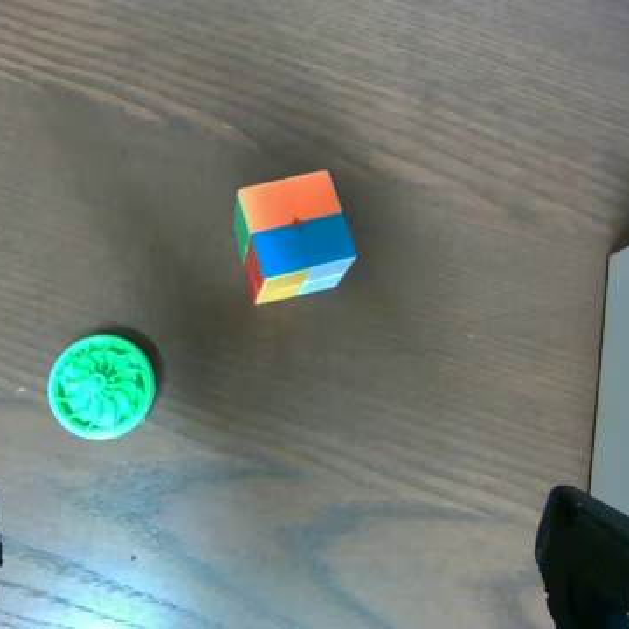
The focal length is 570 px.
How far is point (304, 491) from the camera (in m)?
0.300
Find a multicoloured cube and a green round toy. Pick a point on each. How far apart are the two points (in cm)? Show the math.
Multicoloured cube: pixel (297, 250), depth ≈ 28.0 cm
Green round toy: pixel (103, 378), depth ≈ 28.0 cm
Difference across the image ≈ 11.4 cm
Depth difference = 28.0 − 28.0 = 0.0 cm
Total distance = √(difference across the image² + depth difference²) = √(11.4² + 0.0²) = 11.4 cm
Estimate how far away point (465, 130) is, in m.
0.366
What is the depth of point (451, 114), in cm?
36.8
